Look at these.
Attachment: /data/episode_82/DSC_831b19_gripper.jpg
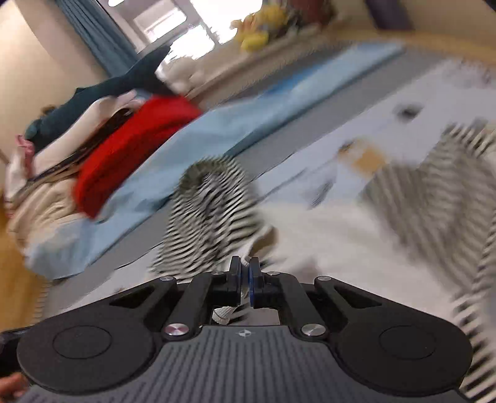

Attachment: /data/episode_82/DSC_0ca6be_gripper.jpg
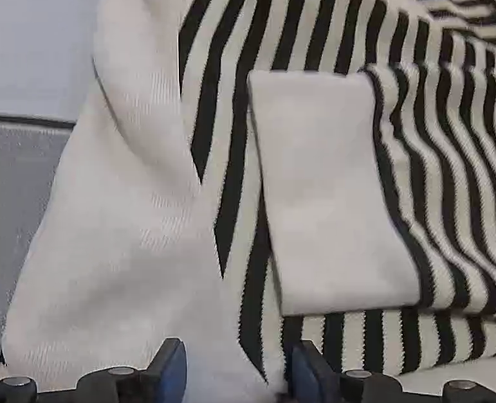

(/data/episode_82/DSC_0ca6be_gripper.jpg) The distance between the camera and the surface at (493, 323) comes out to 7.2 in.
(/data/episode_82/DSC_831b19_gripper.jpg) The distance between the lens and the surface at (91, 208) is 26.9 in.
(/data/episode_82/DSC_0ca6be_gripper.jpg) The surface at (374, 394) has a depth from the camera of 3.5 in.
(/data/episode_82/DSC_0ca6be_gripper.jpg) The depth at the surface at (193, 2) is 8.5 in.
